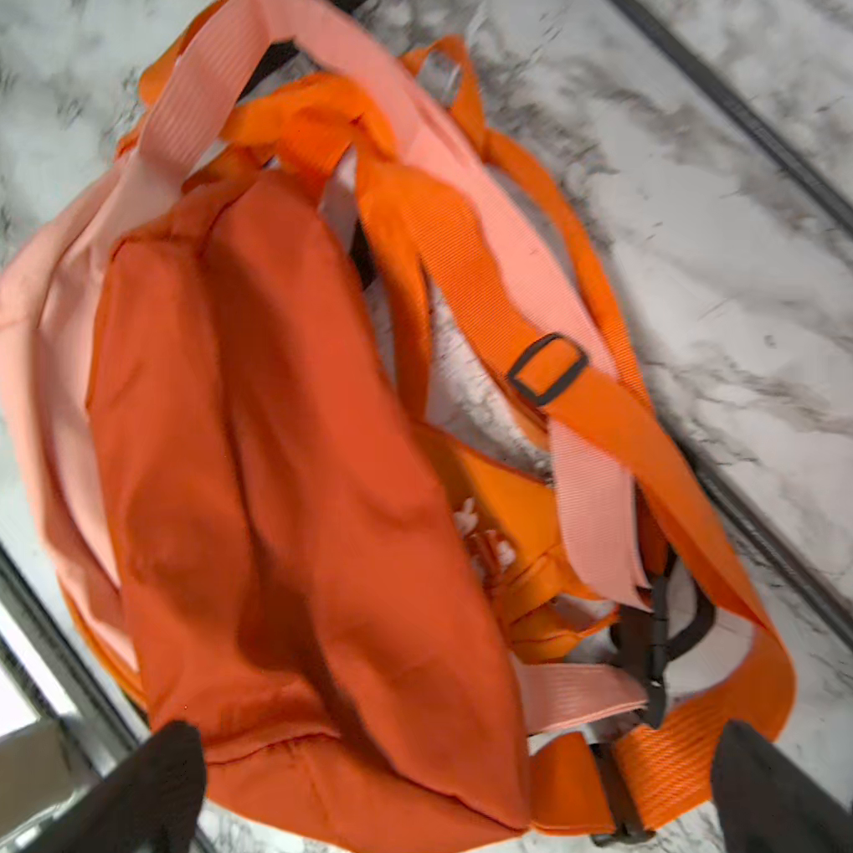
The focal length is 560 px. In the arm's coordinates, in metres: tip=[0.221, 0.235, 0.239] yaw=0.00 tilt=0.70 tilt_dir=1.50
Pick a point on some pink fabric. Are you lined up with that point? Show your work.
Pink fabric: pixel (43, 306)
Where the gripper would land if it went straight down: (445, 657)
Gap right in the picture ≈ -0.167 m
Gap up in the picture ≈ 0.129 m
Picture right, in the arm's axes = (cos(yaw), sin(yaw)) = (cos(0.00), sin(0.00)) = (1.000, 0.000)
Picture up, in the arm's axes = (-sin(yaw), cos(yaw)) = (0.000, 1.000)
Move = gap right × picture right + gap up × picture up = -0.167 × (1.000, 0.000) + 0.129 × (0.000, 1.000) = (-0.167, 0.129) m
Target = tip + move = (0.221, 0.235) + (-0.167, 0.129) = (0.054, 0.364) m
Distance to move = √((-0.167)² + 0.129²) = 0.211 m
Lined up (within 0.02 m)? 0.211 ≥ 0.02, so no
